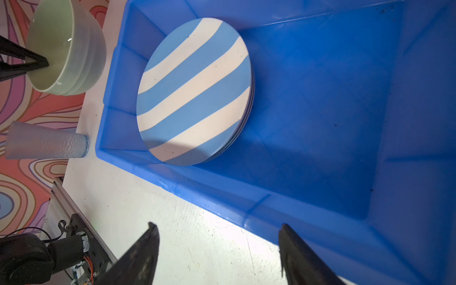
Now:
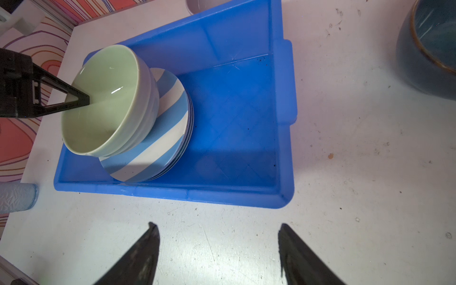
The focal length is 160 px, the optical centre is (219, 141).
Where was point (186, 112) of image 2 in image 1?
[247, 88]
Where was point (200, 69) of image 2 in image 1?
[270, 23]
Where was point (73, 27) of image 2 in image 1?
out of view
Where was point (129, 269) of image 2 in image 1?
on the gripper
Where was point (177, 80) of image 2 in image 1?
[238, 39]
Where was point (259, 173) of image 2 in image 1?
[341, 194]
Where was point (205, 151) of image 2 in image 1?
[261, 143]
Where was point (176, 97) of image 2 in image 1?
[234, 64]
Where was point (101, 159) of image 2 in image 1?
[140, 129]
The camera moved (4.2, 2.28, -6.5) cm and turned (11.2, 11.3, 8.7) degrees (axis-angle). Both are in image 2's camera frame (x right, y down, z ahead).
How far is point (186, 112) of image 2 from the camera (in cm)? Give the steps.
In image 1: (247, 88)
Lens distortion: small
Corrected for the turn = (247, 88) rotated by (-11.2, -11.3, -8.7) degrees = (209, 120)
Disparity in x = 209 − 186 = 23 px
Pixels from centre = 209 − 219 = -10 px
Depth = (focal length × move right − pixels from centre × move ahead) ÷ disparity = (160 × 4.2 − (-10) × (-6.5)) ÷ 23 = (672 − 65) ÷ 23 = 607 ÷ 23 = 26.4 cm
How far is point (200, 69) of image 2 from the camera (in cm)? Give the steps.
In image 1: (270, 23)
Lens distortion: small, but non-square pixels can throw off triangulation
Depth by eye ≈ 32.6 cm
